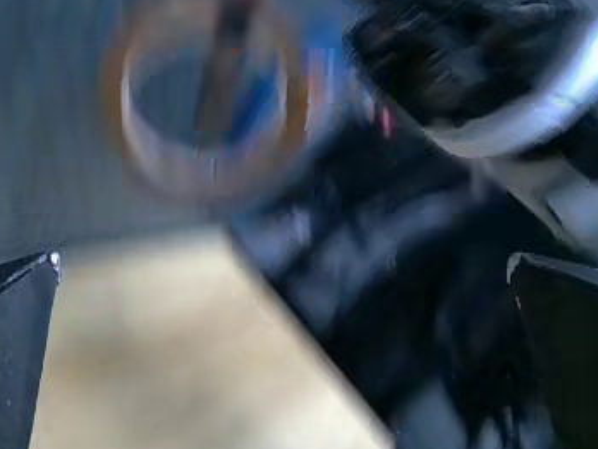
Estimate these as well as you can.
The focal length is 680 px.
camera to point 566,391 distance pls
[meters] No need to be exact. Number only.
0.10
How much larger is the depth of point 430,126 than that of point 562,386 in meters? No need to be exact. Number only.
0.11
How far away from the viewer does point 16,298 sit in meters? No need to be exact. Number only.
0.09
What depth does the camera see point 487,109 at in meters? No need to be exact. Number only.
0.20
depth from camera for point 578,369
[meters] No need to be exact. Number only.
0.09
How far from the camera would you say point 86,2 is in meters? No need to be exact. Number only.
0.32
Now find how far point 562,386 is from point 487,109. [meters] No need to be exact. Number only.
0.11
